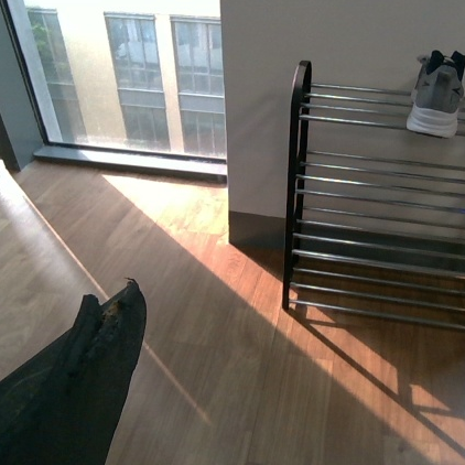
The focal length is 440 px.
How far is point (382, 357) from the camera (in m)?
0.91
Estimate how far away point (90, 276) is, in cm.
113.0
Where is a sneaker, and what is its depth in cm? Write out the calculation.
Location: (439, 90)
Opposite edges: (430, 133), (444, 57)
Size in the image = √((444 - 430)² + (133 - 57)²) = 77 px
Real size ≈ 12.4 cm
Depth = focal length × real size / size in the image = 440 × 12.4 / 77 = 70.9 cm
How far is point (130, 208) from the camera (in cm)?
137.4
